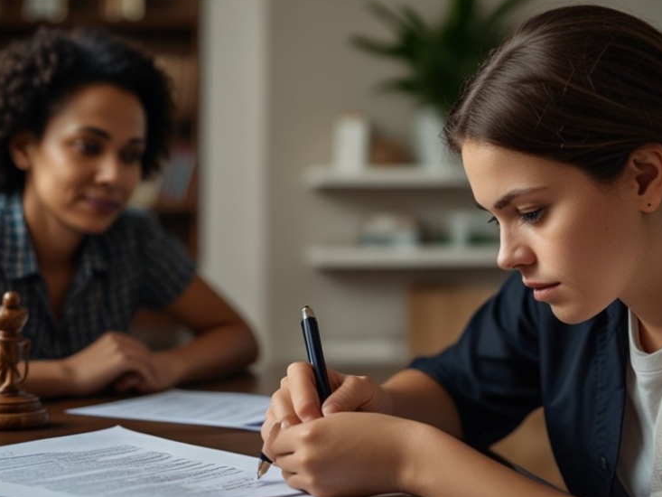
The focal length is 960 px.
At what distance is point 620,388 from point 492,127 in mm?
346

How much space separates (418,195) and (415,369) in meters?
2.84

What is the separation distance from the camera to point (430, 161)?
402cm

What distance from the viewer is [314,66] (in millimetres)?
4006

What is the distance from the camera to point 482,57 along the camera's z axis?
3.75 ft

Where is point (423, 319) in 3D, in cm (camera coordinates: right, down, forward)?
(38, 30, 402)

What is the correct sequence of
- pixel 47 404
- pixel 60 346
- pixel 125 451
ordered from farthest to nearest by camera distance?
pixel 60 346 → pixel 47 404 → pixel 125 451

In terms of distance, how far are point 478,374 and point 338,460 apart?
1.57ft

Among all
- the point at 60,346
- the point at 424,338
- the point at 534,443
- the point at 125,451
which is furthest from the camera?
the point at 424,338

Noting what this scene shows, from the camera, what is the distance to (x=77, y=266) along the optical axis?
1.84 m

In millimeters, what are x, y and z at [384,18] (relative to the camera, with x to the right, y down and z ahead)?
(223, -965, 4036)

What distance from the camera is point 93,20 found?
3955 millimetres

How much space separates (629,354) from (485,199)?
0.94ft

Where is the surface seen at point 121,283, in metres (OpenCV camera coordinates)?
(-0.41, 0.07, 1.87)

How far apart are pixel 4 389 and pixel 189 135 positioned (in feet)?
10.1

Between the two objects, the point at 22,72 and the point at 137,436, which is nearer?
the point at 137,436

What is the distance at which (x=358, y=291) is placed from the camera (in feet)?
13.5

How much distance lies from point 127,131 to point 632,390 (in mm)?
1099

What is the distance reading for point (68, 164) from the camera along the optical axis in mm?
1787

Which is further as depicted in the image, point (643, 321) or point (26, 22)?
point (26, 22)

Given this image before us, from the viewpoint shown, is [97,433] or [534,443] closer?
[97,433]

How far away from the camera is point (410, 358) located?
3.93m

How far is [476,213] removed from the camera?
4.09 metres
